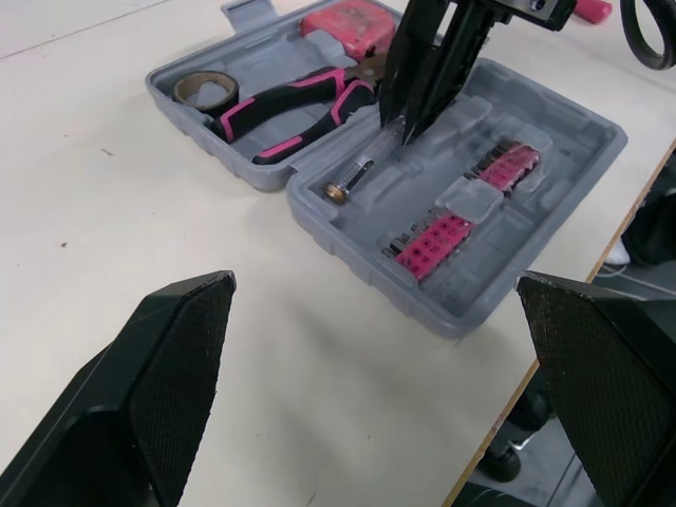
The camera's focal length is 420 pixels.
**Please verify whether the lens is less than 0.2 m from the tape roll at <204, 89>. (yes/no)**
No

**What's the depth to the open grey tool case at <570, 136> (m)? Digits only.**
0.270

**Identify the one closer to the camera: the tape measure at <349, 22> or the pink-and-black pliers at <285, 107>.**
pink-and-black pliers

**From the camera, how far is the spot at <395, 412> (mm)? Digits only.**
174

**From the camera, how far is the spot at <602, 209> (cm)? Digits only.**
24.7

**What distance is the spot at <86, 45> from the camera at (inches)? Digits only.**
12.5

